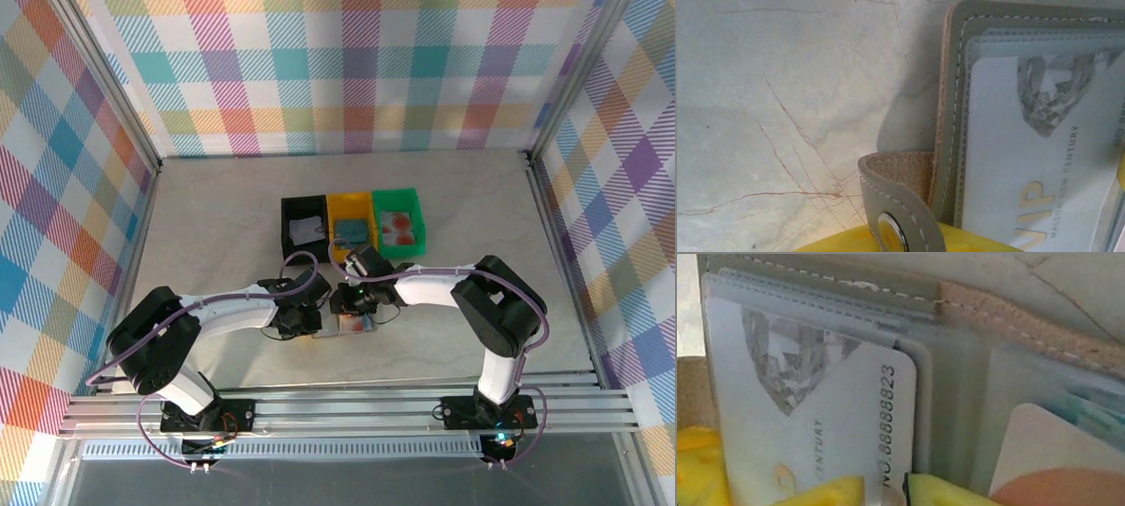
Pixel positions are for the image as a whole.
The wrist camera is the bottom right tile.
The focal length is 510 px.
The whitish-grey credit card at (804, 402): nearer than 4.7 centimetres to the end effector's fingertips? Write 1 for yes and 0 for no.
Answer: 1
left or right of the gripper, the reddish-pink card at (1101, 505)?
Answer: Right.
